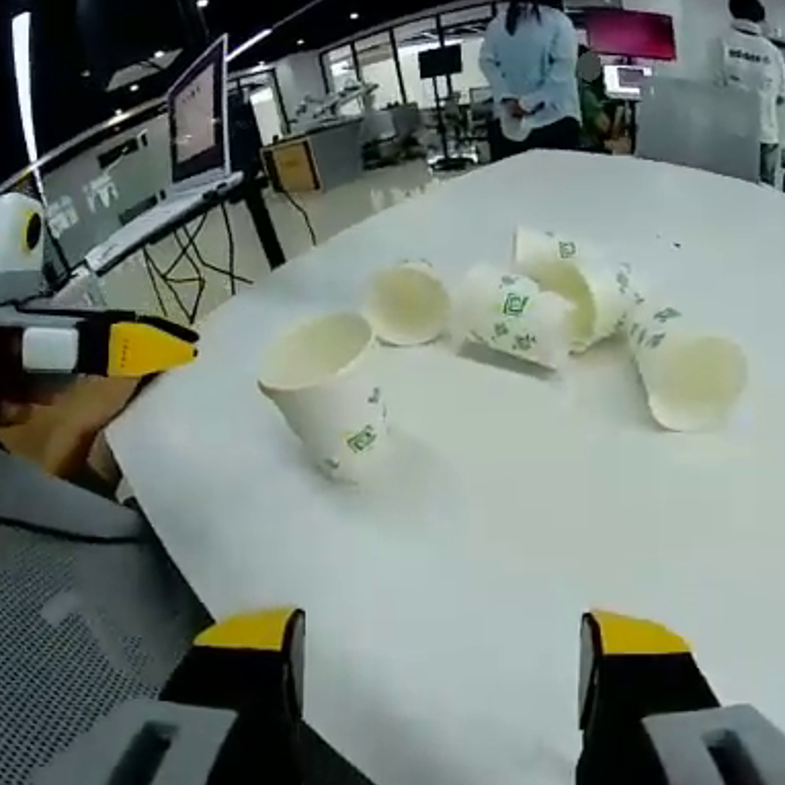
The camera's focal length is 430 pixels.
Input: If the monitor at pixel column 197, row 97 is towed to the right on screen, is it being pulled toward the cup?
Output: yes
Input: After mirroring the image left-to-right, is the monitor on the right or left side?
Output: right
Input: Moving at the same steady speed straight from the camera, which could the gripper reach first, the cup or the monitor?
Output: the cup
